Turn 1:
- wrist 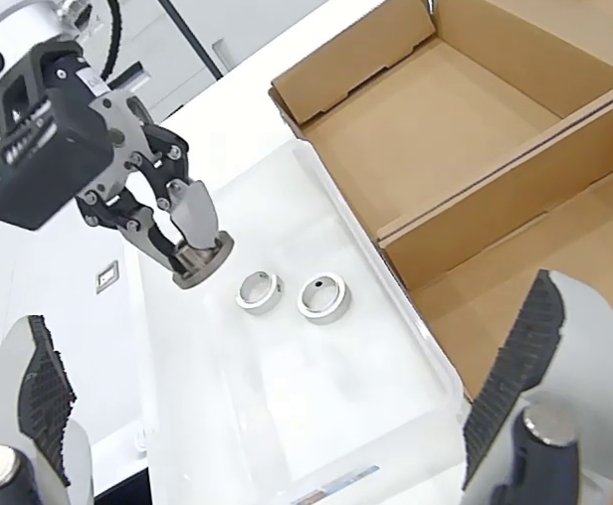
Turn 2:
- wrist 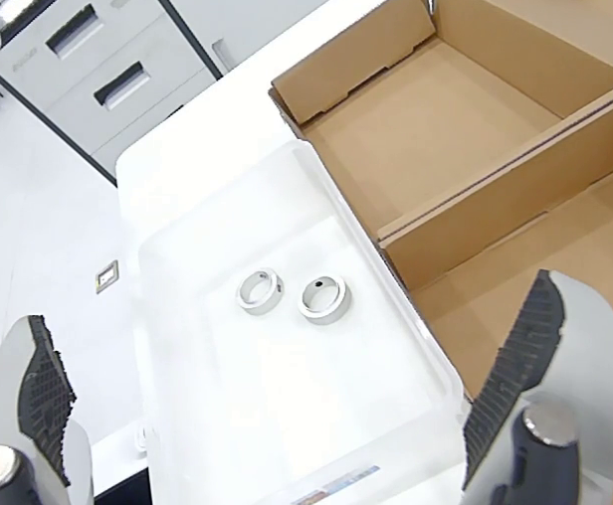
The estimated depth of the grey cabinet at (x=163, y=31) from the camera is 102 cm.
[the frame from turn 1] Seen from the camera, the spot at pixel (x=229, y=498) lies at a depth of 38 cm.
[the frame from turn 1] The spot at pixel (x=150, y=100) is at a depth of 110 cm.
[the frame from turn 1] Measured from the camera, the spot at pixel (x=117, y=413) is 148 cm away.
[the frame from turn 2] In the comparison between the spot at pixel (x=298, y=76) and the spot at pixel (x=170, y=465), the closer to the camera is the spot at pixel (x=170, y=465).
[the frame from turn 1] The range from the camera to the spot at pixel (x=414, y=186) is 48 cm.
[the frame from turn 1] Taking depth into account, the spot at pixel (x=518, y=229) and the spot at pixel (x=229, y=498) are 33 cm apart.
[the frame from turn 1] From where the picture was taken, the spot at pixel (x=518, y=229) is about 40 cm away.
